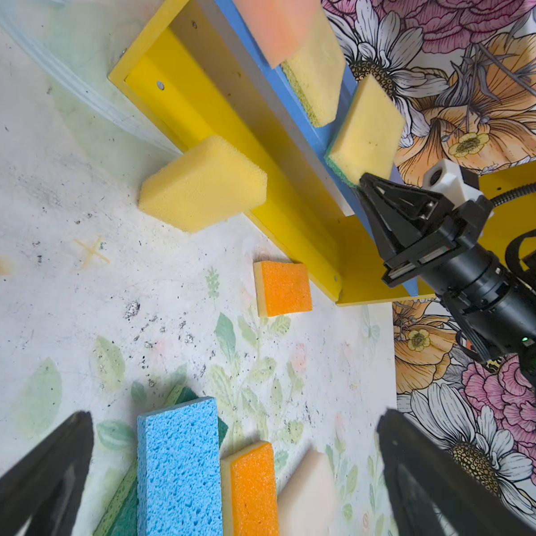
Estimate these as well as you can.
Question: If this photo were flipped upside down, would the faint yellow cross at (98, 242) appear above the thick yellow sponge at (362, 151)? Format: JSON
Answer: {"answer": "yes"}

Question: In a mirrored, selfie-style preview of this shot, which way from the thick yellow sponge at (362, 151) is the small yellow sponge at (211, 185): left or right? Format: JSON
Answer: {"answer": "right"}

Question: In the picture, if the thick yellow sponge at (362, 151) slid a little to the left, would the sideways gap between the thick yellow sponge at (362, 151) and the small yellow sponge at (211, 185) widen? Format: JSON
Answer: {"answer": "no"}

